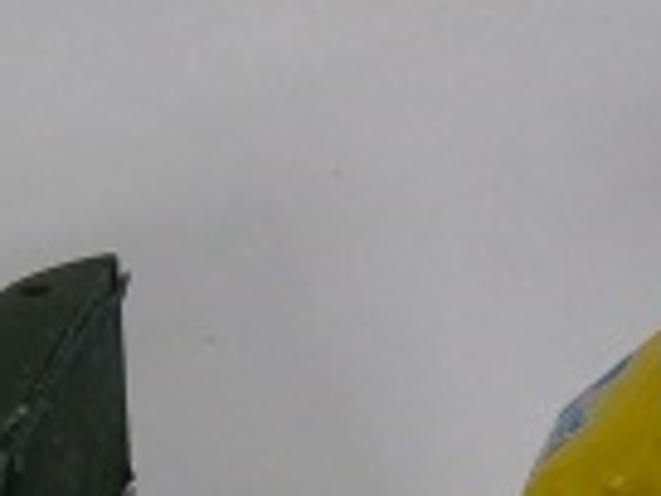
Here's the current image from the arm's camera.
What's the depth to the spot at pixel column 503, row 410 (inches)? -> 11 inches
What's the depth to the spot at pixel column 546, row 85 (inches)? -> 15 inches
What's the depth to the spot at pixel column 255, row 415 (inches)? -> 10 inches
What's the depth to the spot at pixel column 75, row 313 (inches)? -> 4 inches
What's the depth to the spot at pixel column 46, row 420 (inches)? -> 3 inches
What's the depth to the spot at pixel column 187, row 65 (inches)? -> 12 inches
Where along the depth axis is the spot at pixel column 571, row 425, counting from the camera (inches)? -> 7 inches
